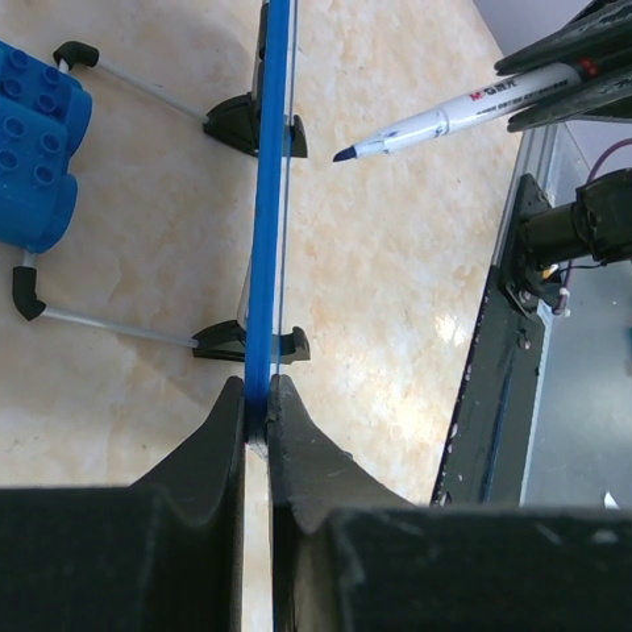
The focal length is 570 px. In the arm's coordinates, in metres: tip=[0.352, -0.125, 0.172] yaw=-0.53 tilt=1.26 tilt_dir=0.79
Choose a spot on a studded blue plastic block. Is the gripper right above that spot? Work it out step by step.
Studded blue plastic block: at (4, 184)
Where the gripper would land: (53, 435)
Offset right in the picture ≈ -0.047 m
Offset up in the picture ≈ 0.096 m
Picture right, in the arm's axes = (cos(yaw), sin(yaw)) = (cos(-0.53), sin(-0.53)) = (0.863, -0.506)
Picture up, in the arm's axes = (-sin(yaw), cos(yaw)) = (0.506, 0.863)
Move = offset right × picture right + offset up × picture up = -0.047 × (0.863, -0.506) + 0.096 × (0.506, 0.863) = (0.008, 0.107) m
Target = tip + move = (0.352, -0.125) + (0.008, 0.107) = (0.360, -0.018) m
Length of the move = √(0.008² + 0.107²) = 0.107 m
Lined up (within 0.02 m)? 0.107 ≥ 0.02, so no
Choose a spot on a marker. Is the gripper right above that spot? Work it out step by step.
Marker: at (519, 91)
Where the gripper would land: (53, 435)
Offset right in the picture ≈ 0.057 m
Offset up in the picture ≈ 0.089 m
Picture right, in the arm's axes = (cos(yaw), sin(yaw)) = (cos(-0.53), sin(-0.53)) = (0.863, -0.506)
Picture up, in the arm's axes = (-sin(yaw), cos(yaw)) = (0.506, 0.863)
Move = offset right × picture right + offset up × picture up = 0.057 × (0.863, -0.506) + 0.089 × (0.506, 0.863) = (0.094, 0.048) m
Target = tip + move = (0.352, -0.125) + (0.094, 0.048) = (0.446, -0.077) m
Length of the move = √(0.094² + 0.048²) = 0.106 m
Lined up (within 0.02 m)? 0.106 ≥ 0.02, so no
